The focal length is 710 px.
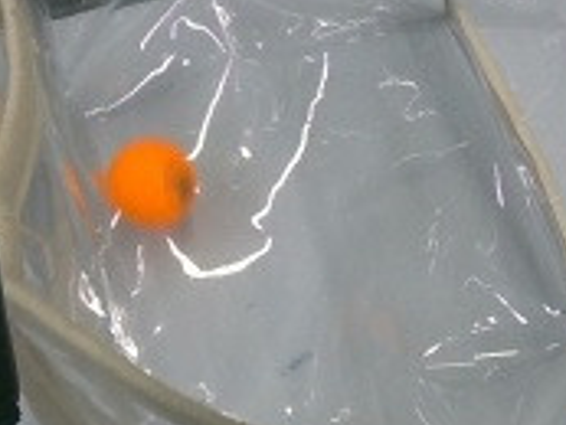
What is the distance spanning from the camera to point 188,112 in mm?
391

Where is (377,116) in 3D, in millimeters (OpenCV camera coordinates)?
(51, -51, 385)

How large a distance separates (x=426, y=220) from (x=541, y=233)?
0.06 meters

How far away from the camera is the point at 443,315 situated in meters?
0.33

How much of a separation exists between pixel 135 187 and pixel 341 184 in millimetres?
103

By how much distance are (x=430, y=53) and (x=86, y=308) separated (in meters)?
0.23

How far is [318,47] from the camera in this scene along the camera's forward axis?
0.41 m

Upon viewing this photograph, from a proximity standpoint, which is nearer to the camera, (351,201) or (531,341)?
(531,341)

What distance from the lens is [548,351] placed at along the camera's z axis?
0.32 m

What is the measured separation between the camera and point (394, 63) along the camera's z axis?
40.0 cm

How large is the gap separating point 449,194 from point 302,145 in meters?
0.08

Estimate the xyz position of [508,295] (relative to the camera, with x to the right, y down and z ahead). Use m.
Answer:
(0.109, 0.040, 0.337)

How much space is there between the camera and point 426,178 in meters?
0.37

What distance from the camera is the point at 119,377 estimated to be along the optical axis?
0.363ft

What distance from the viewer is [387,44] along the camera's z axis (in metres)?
0.41

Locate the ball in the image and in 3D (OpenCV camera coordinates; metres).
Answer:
[152,184], at (-0.063, -0.013, 0.350)

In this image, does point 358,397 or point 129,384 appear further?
point 358,397
